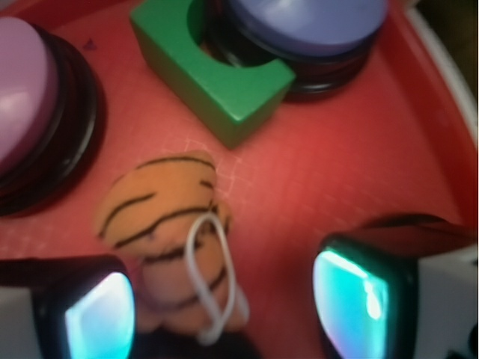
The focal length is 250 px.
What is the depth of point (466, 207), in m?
0.117
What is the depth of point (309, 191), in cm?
11.4
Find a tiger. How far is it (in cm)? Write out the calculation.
Position in the image: (150, 209)
Opposite edges: (151, 160), (183, 333)
Size in the image = √((183 − 151)² + (333 − 160)²) = 176 px
Physical size ≈ 5.3 cm
Depth = focal length × physical size / size in the image = 250 × 5.3 / 176 = 7.5 cm
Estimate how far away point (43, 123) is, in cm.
7.9
